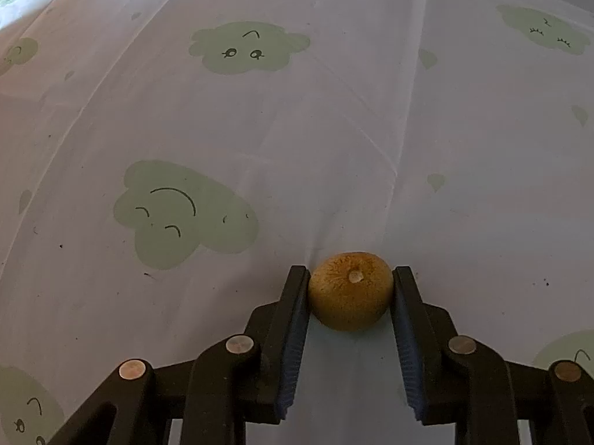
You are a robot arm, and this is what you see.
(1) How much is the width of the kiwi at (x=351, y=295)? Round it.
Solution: around 0.03 m
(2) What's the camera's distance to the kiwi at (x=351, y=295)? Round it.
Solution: around 0.10 m
